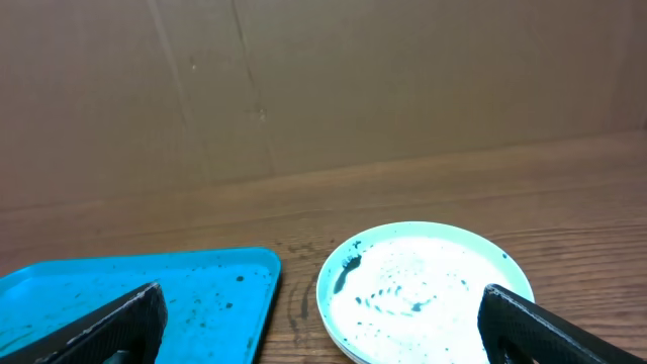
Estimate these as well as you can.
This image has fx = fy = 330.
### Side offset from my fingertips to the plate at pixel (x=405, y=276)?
For the plate at pixel (x=405, y=276): 8.4 cm right.

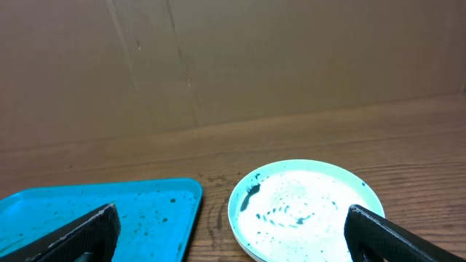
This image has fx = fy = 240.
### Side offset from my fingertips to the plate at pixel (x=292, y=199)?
For the plate at pixel (x=292, y=199): 8.4 cm right.

